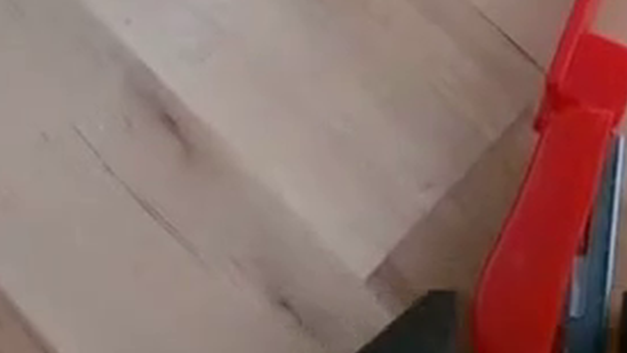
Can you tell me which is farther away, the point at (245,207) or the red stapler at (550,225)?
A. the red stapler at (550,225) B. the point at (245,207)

B

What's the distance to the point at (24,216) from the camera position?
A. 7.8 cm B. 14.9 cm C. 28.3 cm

B

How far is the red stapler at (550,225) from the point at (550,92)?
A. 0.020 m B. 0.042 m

A

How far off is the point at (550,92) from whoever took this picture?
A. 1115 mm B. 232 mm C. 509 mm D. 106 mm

D

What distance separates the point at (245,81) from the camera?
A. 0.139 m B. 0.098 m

A

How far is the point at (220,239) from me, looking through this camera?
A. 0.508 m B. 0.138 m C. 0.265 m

B

